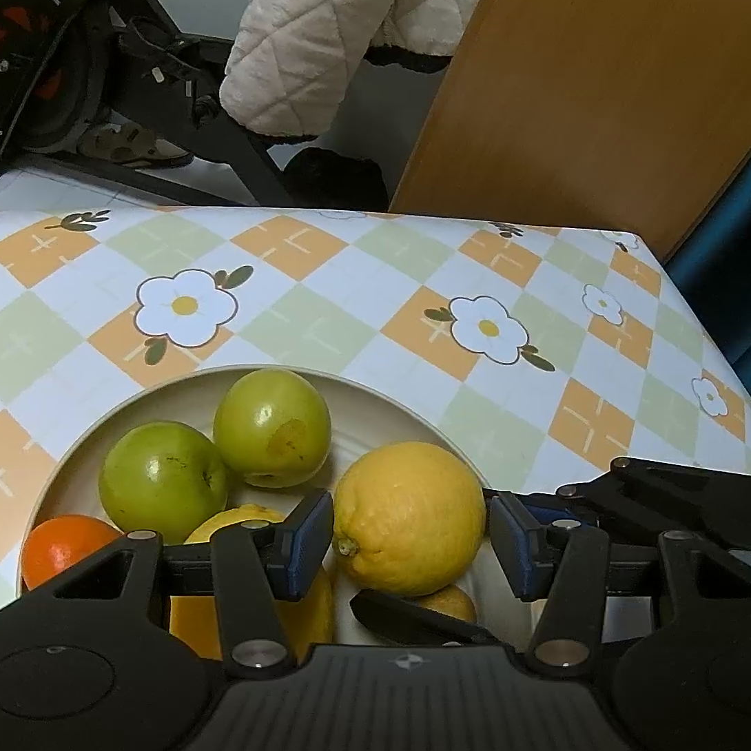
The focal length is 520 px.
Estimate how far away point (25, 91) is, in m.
0.71
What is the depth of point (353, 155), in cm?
110.5
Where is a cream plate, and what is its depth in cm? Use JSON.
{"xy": [359, 419], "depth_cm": 22.6}
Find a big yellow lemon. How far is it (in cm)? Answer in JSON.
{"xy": [410, 518], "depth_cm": 15.6}
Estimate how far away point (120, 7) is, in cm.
62.0
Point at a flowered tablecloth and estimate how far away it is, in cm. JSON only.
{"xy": [353, 300], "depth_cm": 29.7}
